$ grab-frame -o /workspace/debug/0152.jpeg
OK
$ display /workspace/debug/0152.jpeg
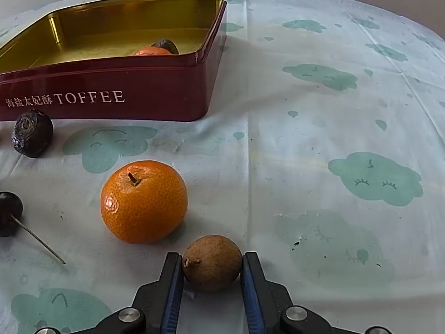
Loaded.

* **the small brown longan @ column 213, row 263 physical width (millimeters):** 24
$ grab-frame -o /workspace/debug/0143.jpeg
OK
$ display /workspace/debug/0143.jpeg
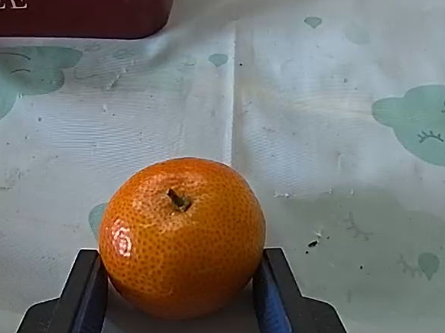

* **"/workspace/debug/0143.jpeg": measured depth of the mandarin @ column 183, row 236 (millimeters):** 103
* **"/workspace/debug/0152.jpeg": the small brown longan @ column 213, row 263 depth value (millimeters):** 109
